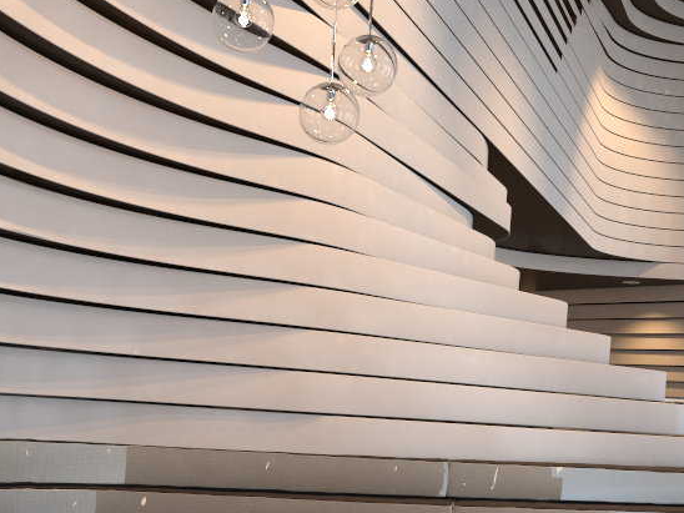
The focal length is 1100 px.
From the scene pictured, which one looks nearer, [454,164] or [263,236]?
[263,236]

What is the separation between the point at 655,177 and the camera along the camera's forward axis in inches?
479

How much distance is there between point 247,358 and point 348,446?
0.61m

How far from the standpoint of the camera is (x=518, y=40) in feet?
26.0

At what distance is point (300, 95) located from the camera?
4.62 meters

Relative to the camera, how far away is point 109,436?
4352 millimetres

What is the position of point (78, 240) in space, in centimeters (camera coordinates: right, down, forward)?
(-94, -5, 397)

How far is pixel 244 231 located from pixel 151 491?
3.69 feet

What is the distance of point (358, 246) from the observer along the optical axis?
4944mm

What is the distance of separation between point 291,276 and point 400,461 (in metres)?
0.94

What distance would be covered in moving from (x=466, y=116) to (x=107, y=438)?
10.9 feet

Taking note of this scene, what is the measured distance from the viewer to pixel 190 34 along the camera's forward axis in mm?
4040

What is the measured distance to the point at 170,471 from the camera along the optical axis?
4.42 metres

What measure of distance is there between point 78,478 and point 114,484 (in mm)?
153

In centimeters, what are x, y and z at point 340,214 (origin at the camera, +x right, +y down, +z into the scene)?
(-1, -18, 484)

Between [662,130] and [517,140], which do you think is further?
[662,130]

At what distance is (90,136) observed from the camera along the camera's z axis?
12.7ft

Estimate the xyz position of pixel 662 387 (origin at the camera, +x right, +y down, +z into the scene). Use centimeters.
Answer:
(181, 74, 617)

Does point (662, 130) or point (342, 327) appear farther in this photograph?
point (662, 130)

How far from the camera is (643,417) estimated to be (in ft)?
19.3

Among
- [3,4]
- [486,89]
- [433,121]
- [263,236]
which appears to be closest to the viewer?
[3,4]

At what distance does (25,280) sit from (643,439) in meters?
3.35

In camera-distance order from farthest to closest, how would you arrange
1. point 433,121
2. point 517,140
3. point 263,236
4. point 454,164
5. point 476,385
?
1. point 517,140
2. point 454,164
3. point 433,121
4. point 476,385
5. point 263,236
